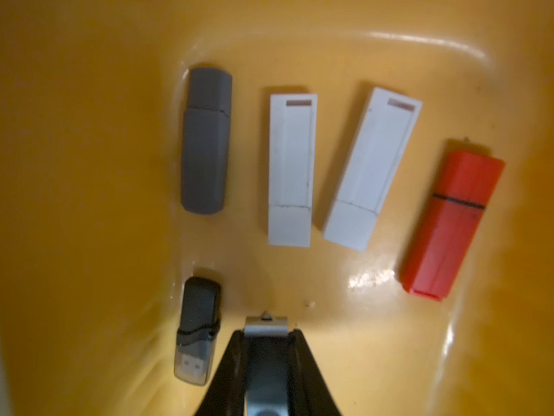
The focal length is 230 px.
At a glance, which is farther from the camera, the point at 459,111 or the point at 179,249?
the point at 179,249

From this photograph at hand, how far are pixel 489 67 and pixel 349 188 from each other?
0.197ft

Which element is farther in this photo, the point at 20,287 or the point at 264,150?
the point at 264,150

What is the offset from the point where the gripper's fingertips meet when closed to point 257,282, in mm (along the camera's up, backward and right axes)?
(17, -17, -8)

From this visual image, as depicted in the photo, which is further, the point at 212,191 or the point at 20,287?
the point at 212,191

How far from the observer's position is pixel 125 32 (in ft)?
0.233

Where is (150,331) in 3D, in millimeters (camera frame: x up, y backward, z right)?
(-55, -110, -61)

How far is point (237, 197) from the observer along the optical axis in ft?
0.345

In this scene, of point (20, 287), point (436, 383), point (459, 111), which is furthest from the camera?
point (436, 383)

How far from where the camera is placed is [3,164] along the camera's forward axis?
52 millimetres

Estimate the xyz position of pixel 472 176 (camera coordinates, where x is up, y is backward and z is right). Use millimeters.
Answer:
(11, -88, 72)

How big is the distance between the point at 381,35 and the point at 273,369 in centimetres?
11.6

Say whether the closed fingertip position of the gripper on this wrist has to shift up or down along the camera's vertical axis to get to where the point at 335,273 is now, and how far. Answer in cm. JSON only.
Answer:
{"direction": "up", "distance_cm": 2.3}

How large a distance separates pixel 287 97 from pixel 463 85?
6.5 cm

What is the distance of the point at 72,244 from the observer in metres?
0.070

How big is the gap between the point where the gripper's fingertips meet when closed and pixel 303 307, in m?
0.023

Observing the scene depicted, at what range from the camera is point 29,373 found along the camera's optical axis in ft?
0.204

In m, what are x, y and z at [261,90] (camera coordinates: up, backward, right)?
(0.045, -0.095, -0.007)

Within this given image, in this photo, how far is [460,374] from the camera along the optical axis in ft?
0.345

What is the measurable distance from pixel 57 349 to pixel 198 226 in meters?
0.060

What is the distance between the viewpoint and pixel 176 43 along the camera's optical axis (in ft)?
0.286

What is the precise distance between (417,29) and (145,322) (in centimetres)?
15.5

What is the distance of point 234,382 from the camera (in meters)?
0.067

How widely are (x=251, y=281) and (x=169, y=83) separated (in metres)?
0.089

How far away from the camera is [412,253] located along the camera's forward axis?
9.9 cm

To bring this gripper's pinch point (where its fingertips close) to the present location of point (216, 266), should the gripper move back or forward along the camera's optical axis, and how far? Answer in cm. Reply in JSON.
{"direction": "forward", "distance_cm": 1.8}

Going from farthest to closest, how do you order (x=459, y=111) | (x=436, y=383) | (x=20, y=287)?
(x=436, y=383), (x=459, y=111), (x=20, y=287)
